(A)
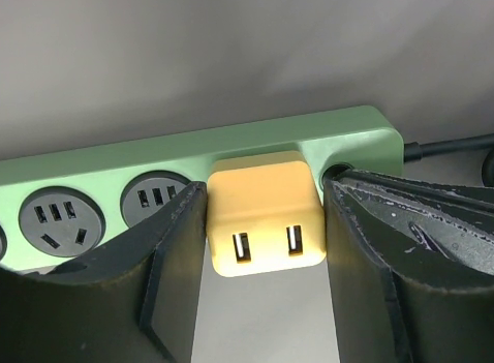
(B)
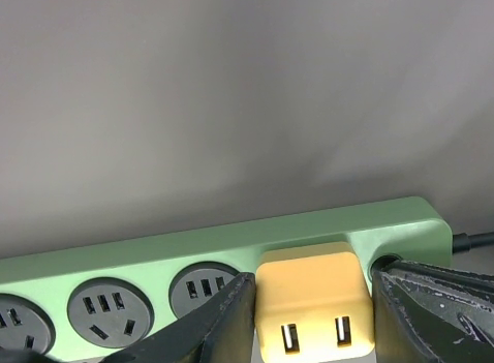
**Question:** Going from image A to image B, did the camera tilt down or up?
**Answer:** up

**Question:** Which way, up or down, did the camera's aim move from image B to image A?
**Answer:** down

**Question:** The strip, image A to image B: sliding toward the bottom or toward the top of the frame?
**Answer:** toward the bottom

